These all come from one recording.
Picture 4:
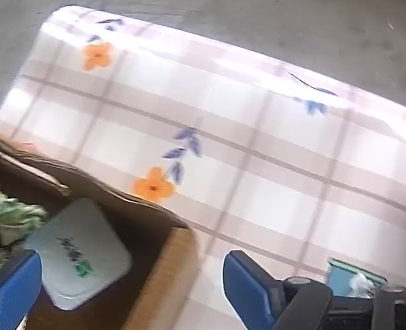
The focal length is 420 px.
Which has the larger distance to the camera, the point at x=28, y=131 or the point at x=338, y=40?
point at x=338, y=40
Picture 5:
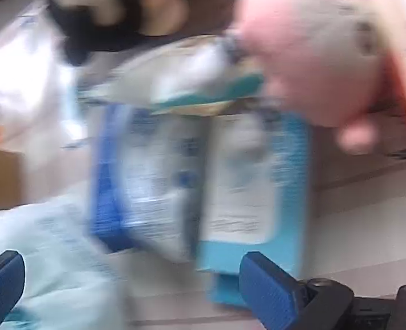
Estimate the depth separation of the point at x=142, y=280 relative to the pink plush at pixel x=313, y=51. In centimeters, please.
13.0
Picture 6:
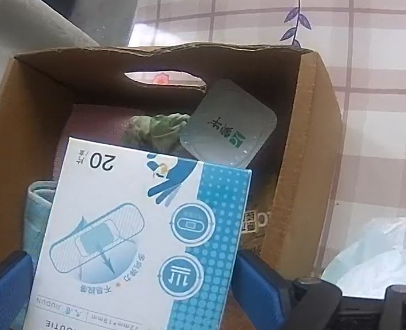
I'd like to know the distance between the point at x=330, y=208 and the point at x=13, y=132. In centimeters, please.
30.2
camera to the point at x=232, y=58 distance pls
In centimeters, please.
29.3
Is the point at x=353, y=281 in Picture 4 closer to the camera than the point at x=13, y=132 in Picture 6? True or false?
true
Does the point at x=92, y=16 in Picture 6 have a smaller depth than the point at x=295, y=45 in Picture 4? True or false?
false
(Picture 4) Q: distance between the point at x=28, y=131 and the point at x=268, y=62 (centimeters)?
24.9
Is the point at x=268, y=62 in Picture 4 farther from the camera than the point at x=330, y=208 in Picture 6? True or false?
true
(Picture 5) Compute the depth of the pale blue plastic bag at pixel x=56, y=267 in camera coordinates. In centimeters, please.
31.6
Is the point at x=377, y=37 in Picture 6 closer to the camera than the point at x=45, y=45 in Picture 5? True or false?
true
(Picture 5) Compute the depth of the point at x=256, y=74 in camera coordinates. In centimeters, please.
24.3
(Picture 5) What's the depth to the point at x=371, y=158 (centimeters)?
27.3
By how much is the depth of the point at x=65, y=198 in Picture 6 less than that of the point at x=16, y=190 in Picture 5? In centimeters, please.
33.9
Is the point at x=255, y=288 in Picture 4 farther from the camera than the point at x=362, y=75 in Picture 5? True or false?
false
